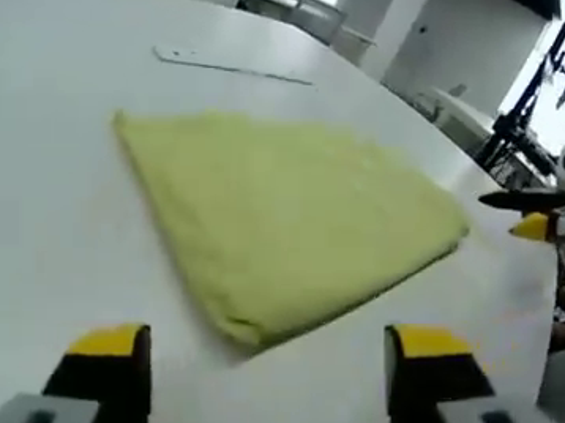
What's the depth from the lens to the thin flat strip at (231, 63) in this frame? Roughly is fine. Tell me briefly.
Close to 483 mm.
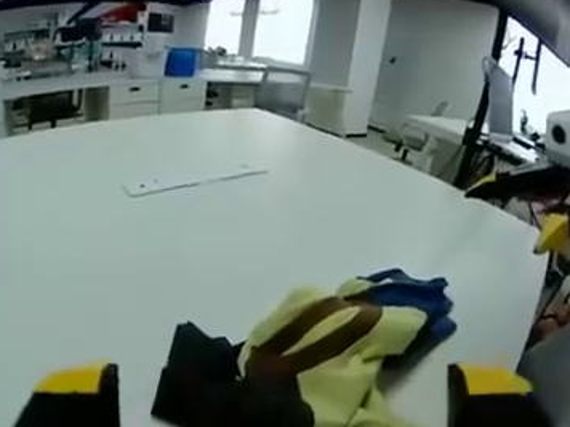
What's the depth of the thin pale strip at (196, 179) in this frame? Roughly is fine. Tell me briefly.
Close to 618 mm.
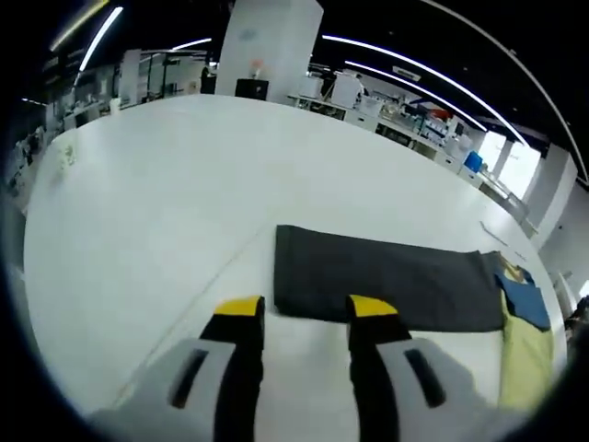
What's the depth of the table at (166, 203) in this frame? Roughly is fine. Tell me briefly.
Close to 179 mm.
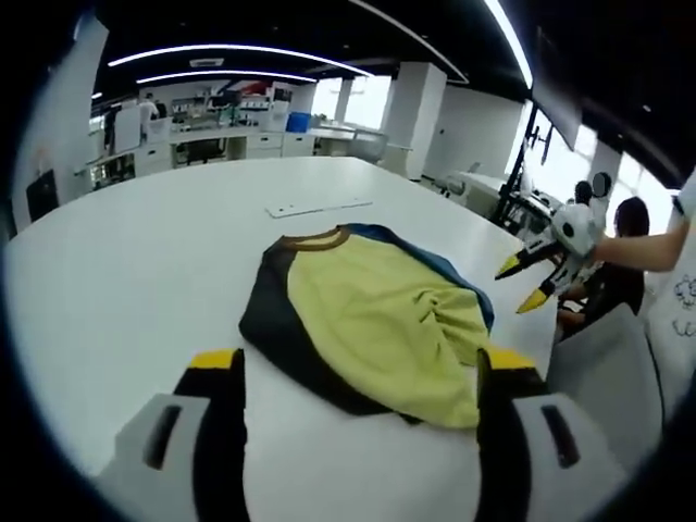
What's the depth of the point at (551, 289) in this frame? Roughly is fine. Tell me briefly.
Close to 245 mm.
